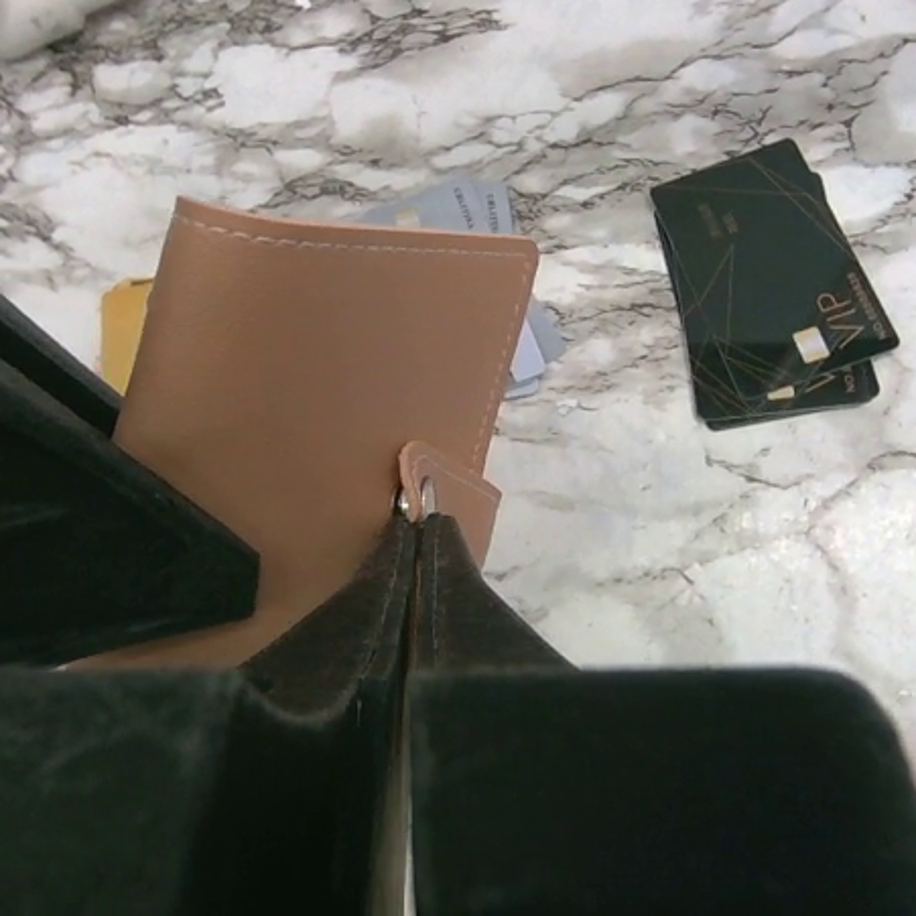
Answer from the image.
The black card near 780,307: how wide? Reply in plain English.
I'd put it at 6 cm.
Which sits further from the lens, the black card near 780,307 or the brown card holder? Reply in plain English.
The farther one is the black card.
